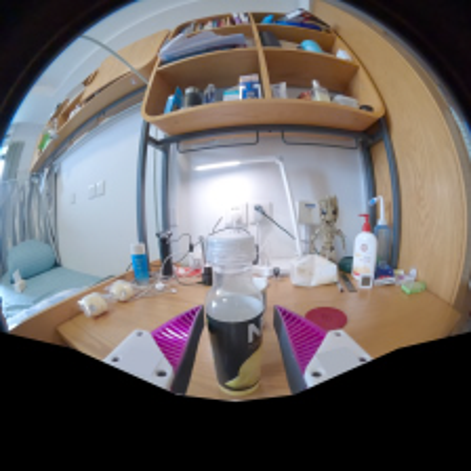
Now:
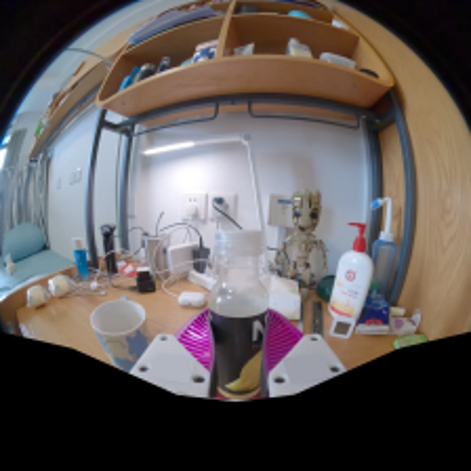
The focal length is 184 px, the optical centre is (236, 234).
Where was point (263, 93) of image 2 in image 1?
[292, 124]
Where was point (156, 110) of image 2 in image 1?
[202, 132]
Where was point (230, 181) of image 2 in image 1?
[265, 192]
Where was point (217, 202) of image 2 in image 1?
[256, 210]
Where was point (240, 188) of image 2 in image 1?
[274, 197]
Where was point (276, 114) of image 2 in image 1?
[296, 138]
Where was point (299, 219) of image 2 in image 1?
[326, 216]
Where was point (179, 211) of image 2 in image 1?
[223, 218]
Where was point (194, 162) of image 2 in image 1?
[234, 178]
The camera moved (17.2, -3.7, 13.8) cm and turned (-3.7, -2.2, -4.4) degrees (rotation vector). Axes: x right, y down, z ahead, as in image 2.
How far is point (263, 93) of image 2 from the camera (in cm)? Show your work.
Same point in image 1: (292, 124)
Lens distortion: too large to triangulate
Estimated depth ≈ 36.0 cm
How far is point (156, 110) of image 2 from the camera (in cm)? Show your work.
Same point in image 1: (202, 132)
Lens distortion: too large to triangulate
Estimated depth ≈ 41.7 cm
